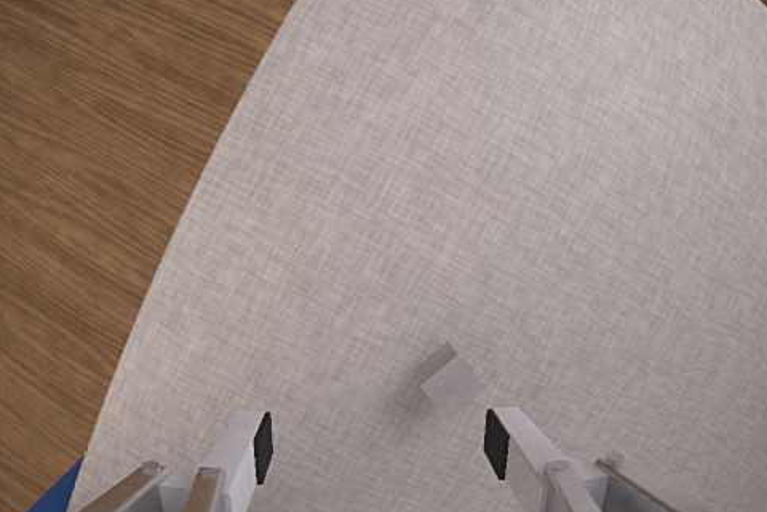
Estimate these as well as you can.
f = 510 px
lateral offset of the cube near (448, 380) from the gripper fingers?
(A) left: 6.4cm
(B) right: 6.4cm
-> B
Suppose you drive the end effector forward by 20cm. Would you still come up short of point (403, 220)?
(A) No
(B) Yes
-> B
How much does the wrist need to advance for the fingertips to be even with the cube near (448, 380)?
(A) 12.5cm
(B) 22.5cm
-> B
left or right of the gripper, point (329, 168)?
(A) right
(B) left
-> B
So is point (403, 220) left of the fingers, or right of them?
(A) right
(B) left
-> A
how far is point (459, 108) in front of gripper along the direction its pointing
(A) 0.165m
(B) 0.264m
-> B
